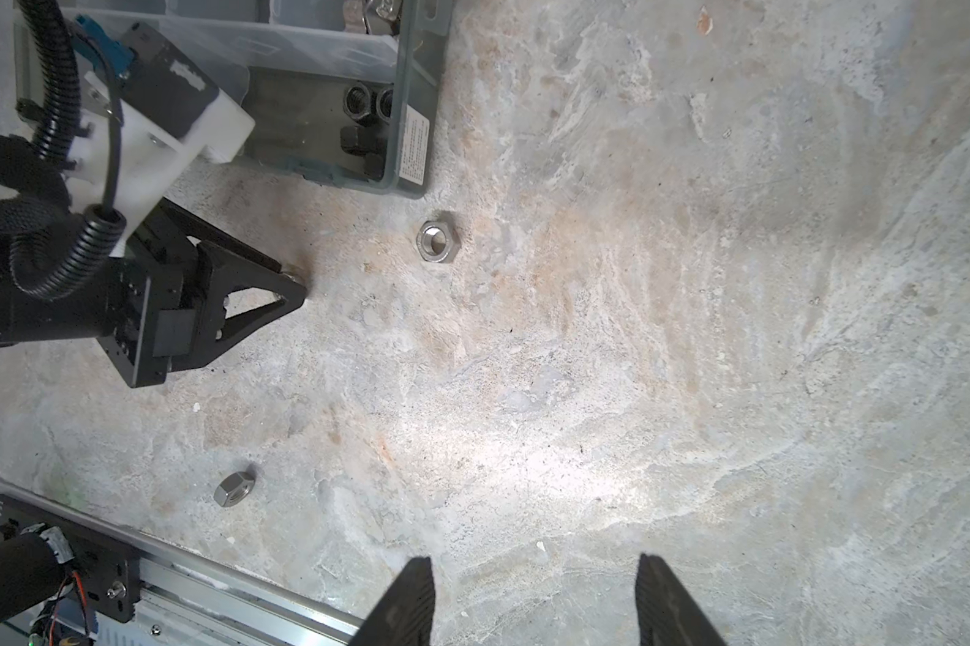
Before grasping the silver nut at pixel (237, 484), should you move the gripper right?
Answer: no
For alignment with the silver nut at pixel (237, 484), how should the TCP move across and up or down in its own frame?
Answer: 228 mm left and 148 mm down
